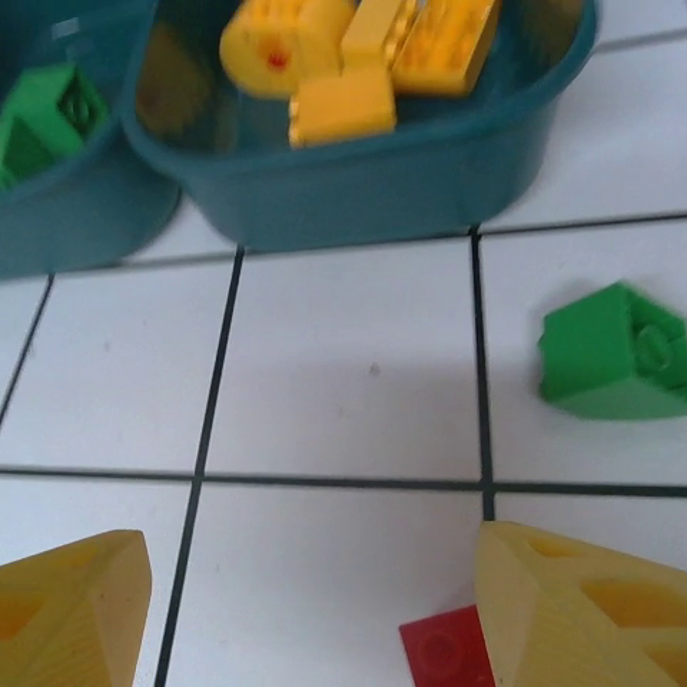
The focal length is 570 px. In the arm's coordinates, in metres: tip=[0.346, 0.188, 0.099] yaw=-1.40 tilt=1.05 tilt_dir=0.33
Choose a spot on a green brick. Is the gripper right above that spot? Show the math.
Green brick: pixel (619, 357)
Going straight down, the gripper lands at: (390, 622)
Gap right in the image ~ 0.074 m
Gap up in the image ~ 0.059 m
Image right, in the arm's axes = (cos(yaw), sin(yaw)) = (cos(-1.40), sin(-1.40)) = (0.170, -0.985)
Image up, in the arm's axes = (-sin(yaw), cos(yaw)) = (0.985, 0.170)
Move = gap right * image right + gap up * image up = 0.074 * (0.170, -0.985) + 0.059 * (0.985, 0.170) = (0.071, -0.063) m
New position = tip + move = (0.346, 0.188) + (0.071, -0.063) = (0.417, 0.125) m
Length of the move = sqrt(0.071**2 + (-0.063)**2) = 0.095 m
Lined up (within 0.02 m)? 0.095 >= 0.02, so no
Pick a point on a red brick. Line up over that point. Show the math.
Red brick: pixel (447, 651)
Going straight down, the gripper lands at: (390, 622)
Gap right in the image ~ 0.018 m
Gap up in the image ~ -0.011 m
Image right, in the arm's axes = (cos(yaw), sin(yaw)) = (cos(-1.40), sin(-1.40)) = (0.170, -0.985)
Image up, in the arm's axes = (-sin(yaw), cos(yaw)) = (0.985, 0.170)
Move = gap right * image right + gap up * image up = 0.018 * (0.170, -0.985) + (-0.011) * (0.985, 0.170) = (-0.008, -0.020) m
New position = tip + move = (0.346, 0.188) + (-0.008, -0.020) = (0.338, 0.168) m
Length of the move = sqrt((-0.008)**2 + (-0.020)**2) = 0.022 m
Lined up already (within 0.02 m)? 0.022 >= 0.02, so no
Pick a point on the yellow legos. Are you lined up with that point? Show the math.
Yellow legos: pixel (334, 62)
Going straight down, the gripper lands at: (390, 622)
Gap right in the image ~ 0.002 m
Gap up in the image ~ 0.225 m
Image right, in the arm's axes = (cos(yaw), sin(yaw)) = (cos(-1.40), sin(-1.40)) = (0.170, -0.985)
Image up, in the arm's axes = (-sin(yaw), cos(yaw)) = (0.985, 0.170)
Move = gap right * image right + gap up * image up = 0.002 * (0.170, -0.985) + 0.225 * (0.985, 0.170) = (0.222, 0.036) m
New position = tip + move = (0.346, 0.188) + (0.222, 0.036) = (0.568, 0.224) m
Length of the move = sqrt(0.222**2 + 0.036**2) = 0.225 m
Lined up (within 0.02 m)? 0.225 >= 0.02, so no
